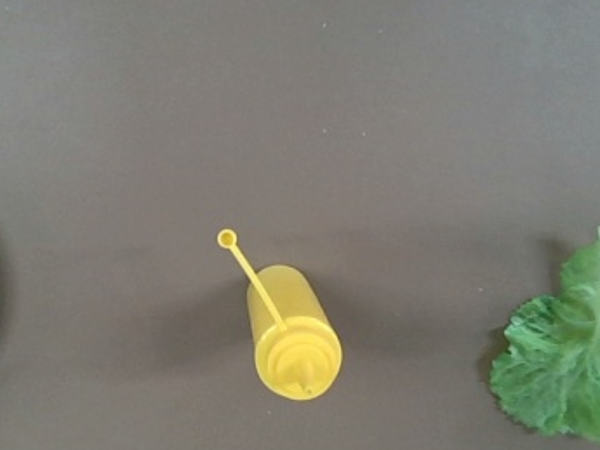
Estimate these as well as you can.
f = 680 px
If I drew a straight line from pixel <289, 191> to pixel <148, 211>, how long would it be? Answer in inches. Round it.
4
Range to pixel <148, 211>? Answer in inches. Round it.
19
So how far away from us is pixel <289, 191> in this picture? Answer in inches. Round it.
19
